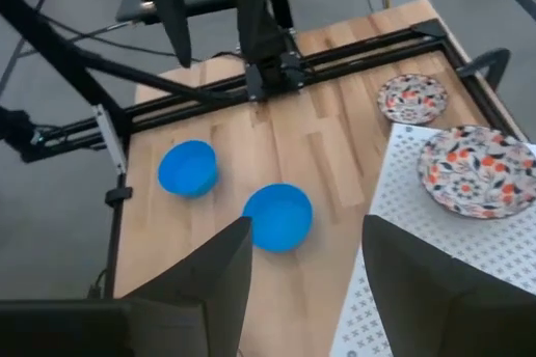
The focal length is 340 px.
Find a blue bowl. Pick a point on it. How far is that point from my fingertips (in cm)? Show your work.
Where the fingertips would meet: pixel (310, 229), depth ≈ 10.9 cm
Blue bowl: pixel (188, 171), depth ≈ 68.6 cm
Forward = object depth - fingertip depth = 68.6 - 10.9 = 57.7 cm
Right of the fingertips ≈ -19.4 cm
Down from the fingertips ≈ -2.0 cm
Total distance = sqrt(forward^2 + right^2 + down^2) = sqrt(57.7^2 + (-19.4)^2 + (-2.0)^2) = 60.9 cm
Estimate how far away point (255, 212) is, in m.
0.587
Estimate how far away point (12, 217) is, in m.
1.909
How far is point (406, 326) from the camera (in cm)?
7.7
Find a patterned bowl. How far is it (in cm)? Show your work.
Position in the image: (479, 166)
Edges: (469, 216), (491, 129)
Apparent span = sqrt((491 - 469)^2 + (216 - 129)^2) = 90 px
Physical span ≈ 10.4 cm
Depth = focal length * physical span / apparent span = 340 * 10.4 / 90 = 39.3 cm
